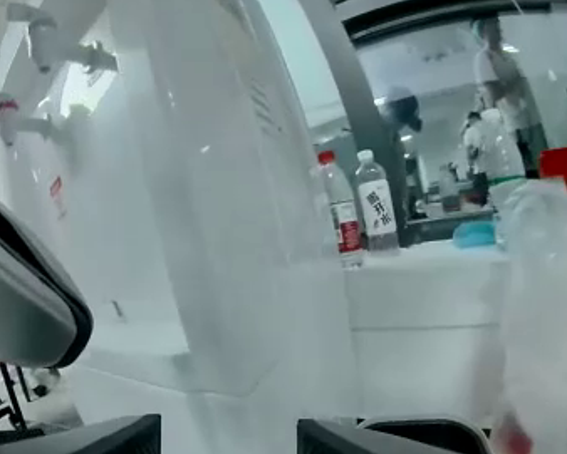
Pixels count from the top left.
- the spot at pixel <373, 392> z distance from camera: 39.2 cm
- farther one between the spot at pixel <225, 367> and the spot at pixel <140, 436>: the spot at pixel <225, 367>
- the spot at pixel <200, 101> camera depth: 13.8 cm
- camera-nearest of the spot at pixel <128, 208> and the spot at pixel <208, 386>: the spot at pixel <208, 386>
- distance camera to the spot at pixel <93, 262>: 18.1 cm
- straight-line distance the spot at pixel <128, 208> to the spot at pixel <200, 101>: 8.1 cm
